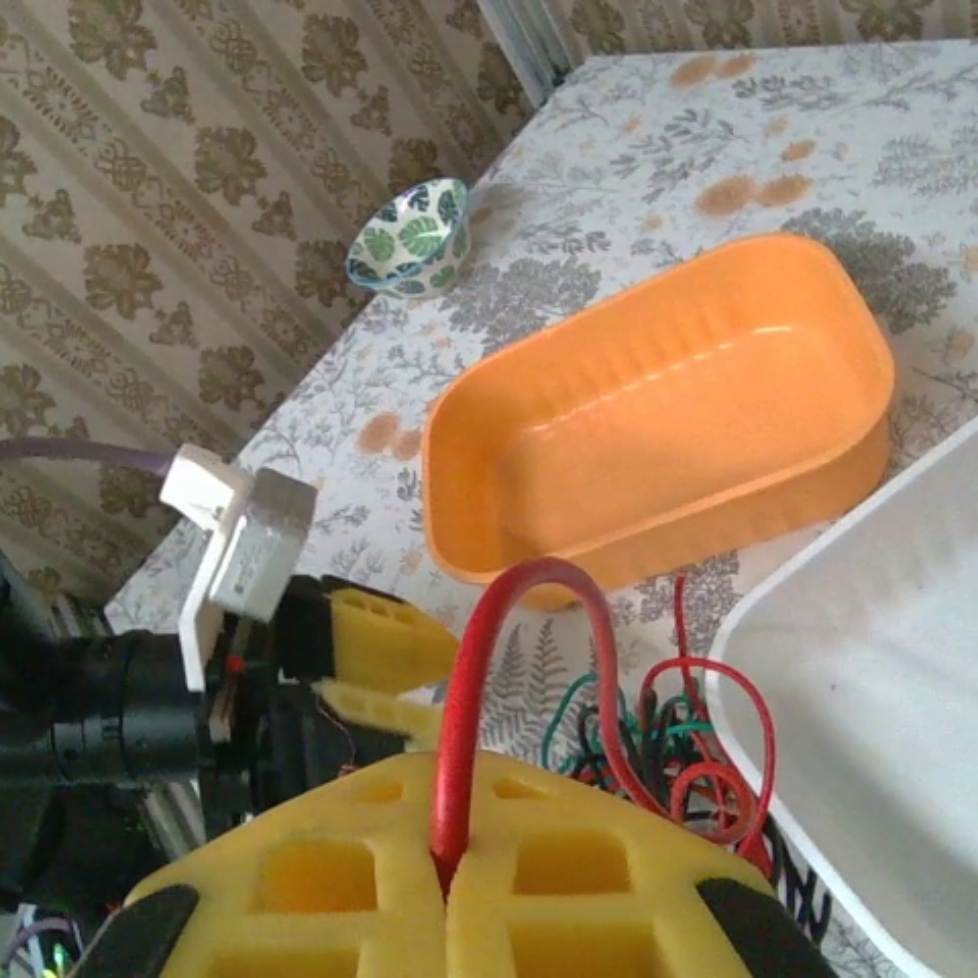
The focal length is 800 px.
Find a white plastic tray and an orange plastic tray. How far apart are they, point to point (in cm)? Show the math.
White plastic tray: at (911, 650), depth ≈ 33.4 cm
Orange plastic tray: at (699, 416), depth ≈ 46.1 cm
Gap in the image plane ≈ 12.1 cm
Depth gap = 46.1 - 33.4 = 12.7 cm
Straight-line distance = √(gap in the image plane² + depth gap²) = √(12.1² + 12.7²) = 17.5 cm
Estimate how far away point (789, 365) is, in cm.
44.5
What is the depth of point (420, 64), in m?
0.769
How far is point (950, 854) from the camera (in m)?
0.291
